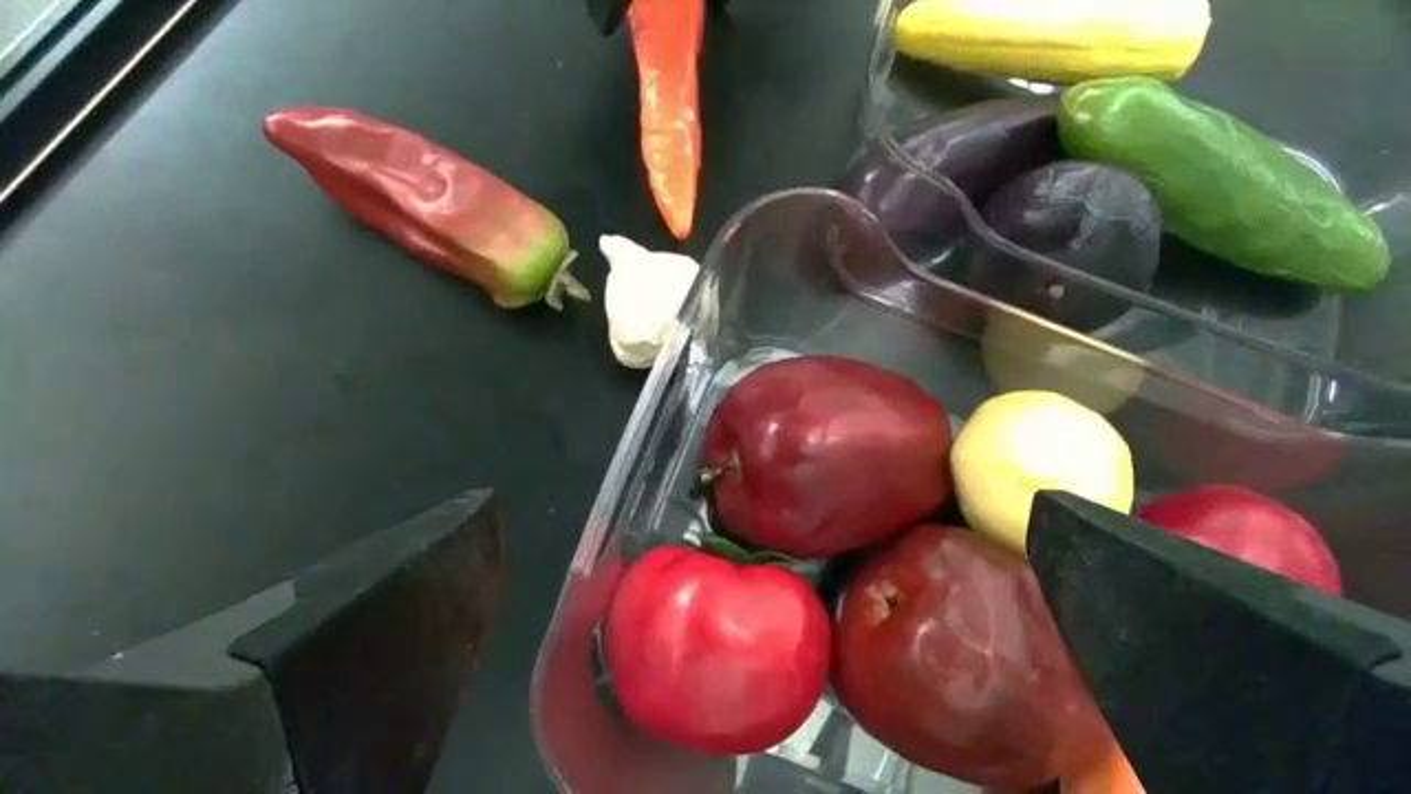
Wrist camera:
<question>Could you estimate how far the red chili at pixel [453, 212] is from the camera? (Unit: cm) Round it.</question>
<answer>26 centimetres</answer>
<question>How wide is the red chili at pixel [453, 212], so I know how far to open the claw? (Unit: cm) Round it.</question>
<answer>4 centimetres</answer>
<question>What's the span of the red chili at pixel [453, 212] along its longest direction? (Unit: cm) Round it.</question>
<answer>14 centimetres</answer>
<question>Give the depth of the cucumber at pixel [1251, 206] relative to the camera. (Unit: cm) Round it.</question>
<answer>27 centimetres</answer>
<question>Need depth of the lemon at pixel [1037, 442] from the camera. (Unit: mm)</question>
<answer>221 millimetres</answer>
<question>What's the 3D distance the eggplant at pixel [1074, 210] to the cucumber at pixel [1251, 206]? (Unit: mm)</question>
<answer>84 millimetres</answer>
